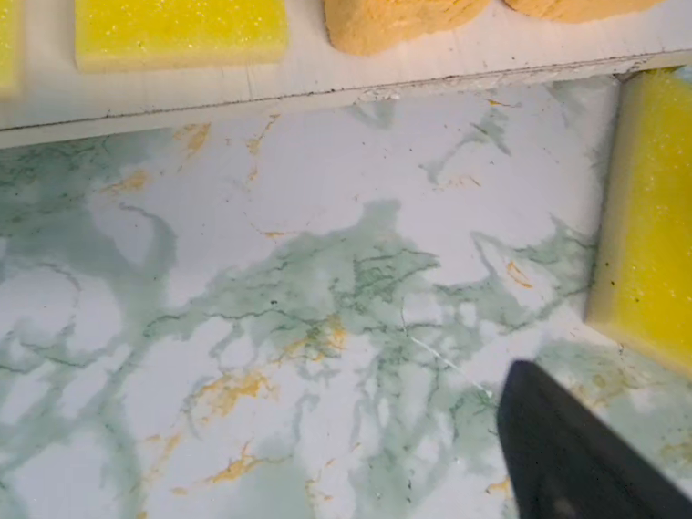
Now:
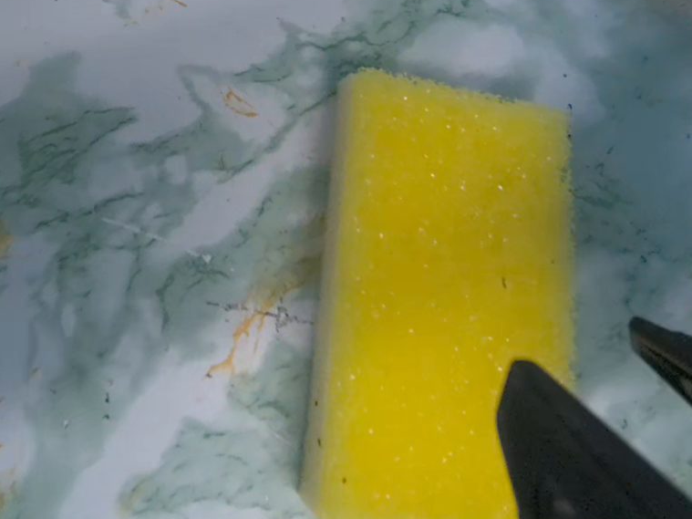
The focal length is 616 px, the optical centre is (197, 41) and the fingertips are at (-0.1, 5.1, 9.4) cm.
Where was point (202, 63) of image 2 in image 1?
[490, 233]
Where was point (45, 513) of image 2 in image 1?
out of view
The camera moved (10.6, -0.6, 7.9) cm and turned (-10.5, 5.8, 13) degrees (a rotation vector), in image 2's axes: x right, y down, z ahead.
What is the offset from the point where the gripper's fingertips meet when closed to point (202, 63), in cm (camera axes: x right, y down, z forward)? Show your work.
Same point in image 1: (490, 233)
Lens distortion: small
Corrected for the turn = (490, 233) rotated by (10.5, -5.8, -13) degrees = (430, 52)
Disparity in x = 430 - 202 = 228 px
Pixels from centre = 430 - 197 = 233 px
Depth = (focal length * move right - pixels from centre * move ahead) / disparity = (616 * 10.6 - 233 * 7.9) / 228 = (6529.6 - 1840.7) / 228 = 4688.9 / 228 = 20.6 cm
Right of the camera = (x - centre x) * depth / focal length = (202 - 197) * 20.6 / 616 = 0.2 cm
Down from the camera = (y - centre y) * depth / focal length = (63 - 41) * 20.6 / 616 = 0.7 cm
Offset = (right, down, depth) - fingertips = (0.2, 0.7, 20.6) - (-0.1, 5.1, 9.4) = (0.3, -4.4, 11.2) cm
Between the fingers? no
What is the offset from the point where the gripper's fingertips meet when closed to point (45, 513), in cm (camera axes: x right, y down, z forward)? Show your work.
Same point in image 1: out of view, so can't triangulate
Depth ~ 16.5 cm
Right of the camera ~ -4.1 cm
Down from the camera ~ 11.9 cm
Offset = (right, down, depth) - fingertips = (-4.1, 11.9, 16.5) - (-0.1, 5.1, 9.4) = (-4.0, 6.8, 7.1) cm
Between the fingers? no
